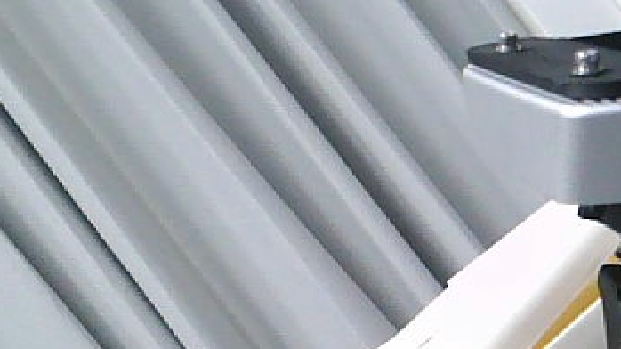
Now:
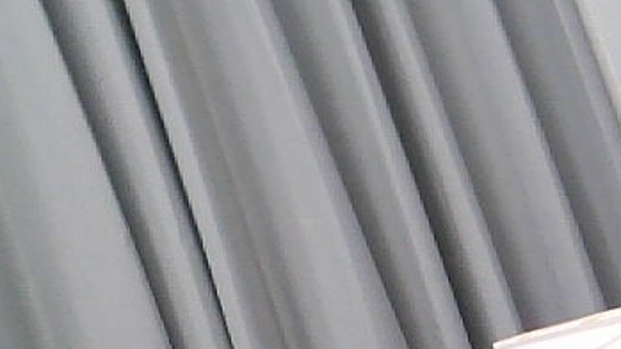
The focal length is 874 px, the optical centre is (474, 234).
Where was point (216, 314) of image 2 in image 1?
[173, 342]
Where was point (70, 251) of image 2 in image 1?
[0, 331]
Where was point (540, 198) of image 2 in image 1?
[464, 118]
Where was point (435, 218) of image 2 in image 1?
[366, 173]
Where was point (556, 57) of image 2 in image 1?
out of view
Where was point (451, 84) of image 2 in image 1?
[337, 34]
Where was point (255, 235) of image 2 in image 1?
[187, 252]
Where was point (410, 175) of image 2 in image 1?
[324, 139]
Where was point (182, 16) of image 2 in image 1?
[32, 56]
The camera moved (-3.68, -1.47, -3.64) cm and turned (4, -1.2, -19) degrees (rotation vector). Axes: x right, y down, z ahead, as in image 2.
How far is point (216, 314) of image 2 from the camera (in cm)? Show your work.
In image 1: (173, 342)
Lens distortion: small
Without the rotation = (173, 342) rotated by (-4, 1.2, 19) degrees = (162, 301)
Shift in x = 162 - 216 = -54 px
Pixels from centre = 162 - 474 = -312 px
Depth = (focal length * move right - pixels from centre * move ahead) / shift = (874 * (-3.68) - (-312) * (-3.64)) / (-54) = (-3216.32 - 1135.68) / (-54) = -4352 / (-54) = 80.6 cm
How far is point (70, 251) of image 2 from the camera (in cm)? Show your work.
In image 1: (0, 331)
Lens distortion: small
Without the rotation = (0, 331) rotated by (-4, 1.2, 19) degrees = (6, 234)
Shift in x = 6 - 70 = -64 px
Pixels from centre = 6 - 474 = -468 px
Depth = (focal length * move right - pixels from centre * move ahead) / shift = (874 * (-3.68) - (-468) * (-3.64)) / (-64) = (-3216.32 - 1703.52) / (-64) = -4919.84 / (-64) = 76.9 cm
